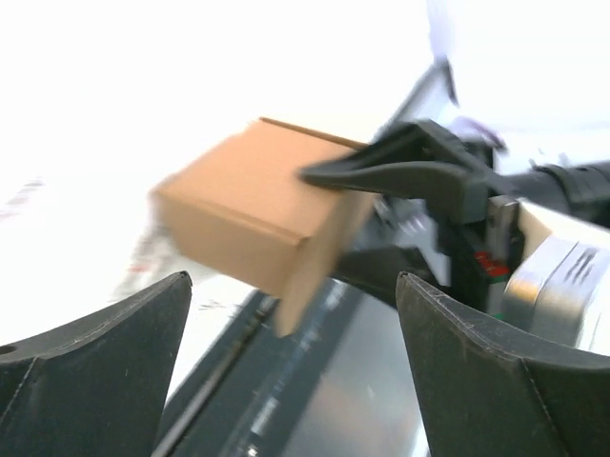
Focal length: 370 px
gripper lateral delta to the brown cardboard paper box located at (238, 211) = 33 millimetres to the left
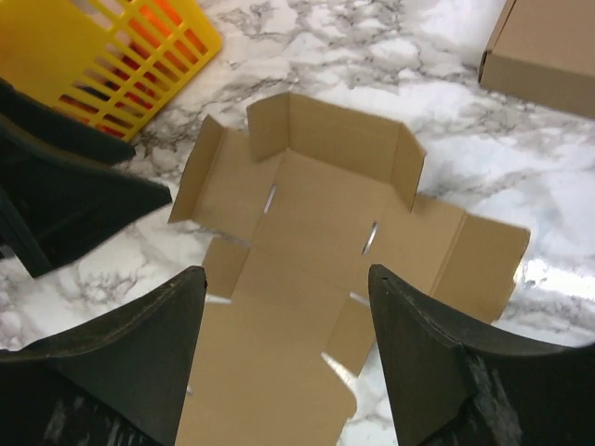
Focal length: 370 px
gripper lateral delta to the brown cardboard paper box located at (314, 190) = 21 millimetres to the right
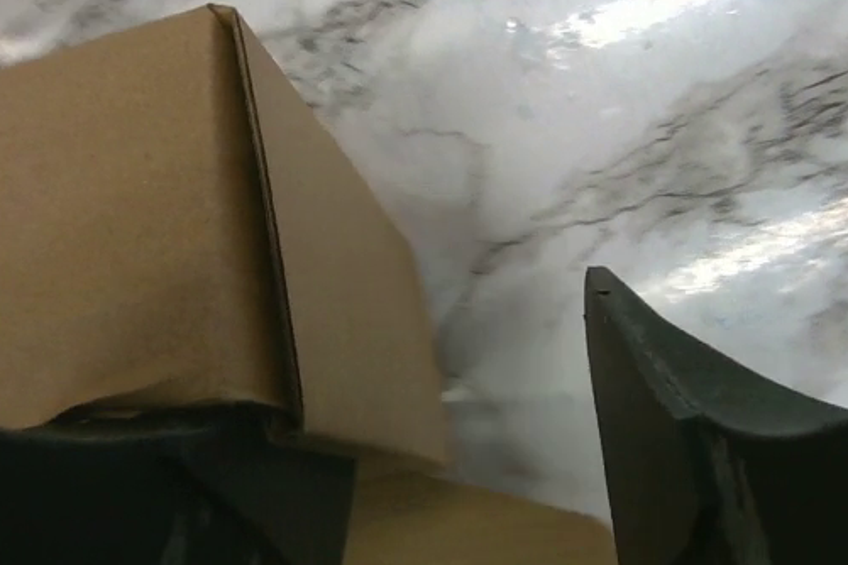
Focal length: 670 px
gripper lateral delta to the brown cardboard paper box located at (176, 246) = 35 millimetres to the left
